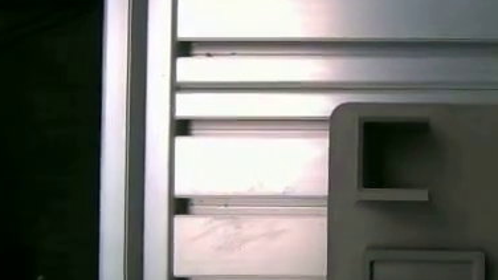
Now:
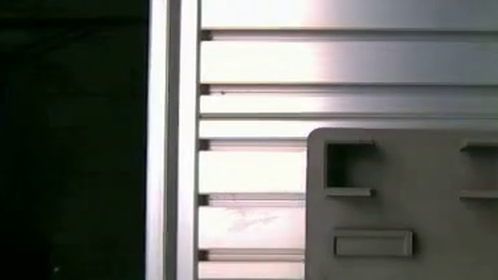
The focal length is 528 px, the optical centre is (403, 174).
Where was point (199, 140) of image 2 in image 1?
[175, 120]
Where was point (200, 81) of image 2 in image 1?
[177, 37]
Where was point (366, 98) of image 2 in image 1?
[415, 62]
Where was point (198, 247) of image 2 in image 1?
[172, 273]
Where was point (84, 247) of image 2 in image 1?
[70, 252]
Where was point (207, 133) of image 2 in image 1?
[186, 111]
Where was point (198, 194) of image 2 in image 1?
[173, 198]
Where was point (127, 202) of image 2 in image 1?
hidden
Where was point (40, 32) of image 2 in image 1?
[21, 16]
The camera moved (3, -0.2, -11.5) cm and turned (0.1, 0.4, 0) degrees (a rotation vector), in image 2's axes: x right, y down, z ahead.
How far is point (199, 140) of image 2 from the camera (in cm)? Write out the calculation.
Match in image 1: (175, 120)
Lens distortion: small
Corrected for the turn = (175, 120) rotated by (-0.1, -0.4, 0) degrees = (171, 121)
Shift in x = 171 - 199 = -28 px
Pixels from centre = 171 - 403 = -232 px
Depth = (focal length * move right - pixels from centre * move ahead) / shift = (528 * 3 - (-232) * (-11.5)) / (-28) = (1584 - 2668) / (-28) = -1084 / (-28) = 38.7 cm
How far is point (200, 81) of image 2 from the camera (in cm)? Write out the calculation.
Match in image 1: (177, 37)
Lens distortion: small
Corrected for the turn = (177, 37) rotated by (-0.1, -0.4, 0) degrees = (173, 38)
Shift in y = 38 - 81 = -43 px
Pixels from centre = 38 - 174 = -136 px
Depth = (focal length * move down - pixels from centre * move ahead) / shift = (528 * (-0.2) - (-136) * (-11.5)) / (-43) = (-105.6 - 1564) / (-43) = -1669.6 / (-43) = 38.8 cm
